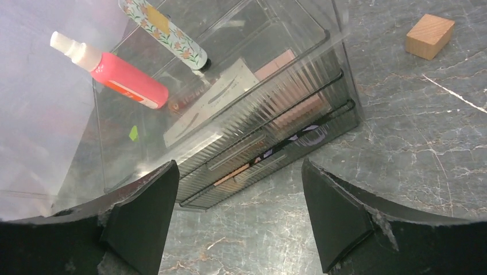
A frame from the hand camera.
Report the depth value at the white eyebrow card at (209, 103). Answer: 0.315 m.
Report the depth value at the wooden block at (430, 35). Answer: 0.254 m.
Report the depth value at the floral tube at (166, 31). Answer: 0.233 m.
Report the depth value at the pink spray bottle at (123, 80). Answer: 0.262 m.
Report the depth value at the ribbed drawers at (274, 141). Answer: 0.261 m.
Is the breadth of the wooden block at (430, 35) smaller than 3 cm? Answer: No.
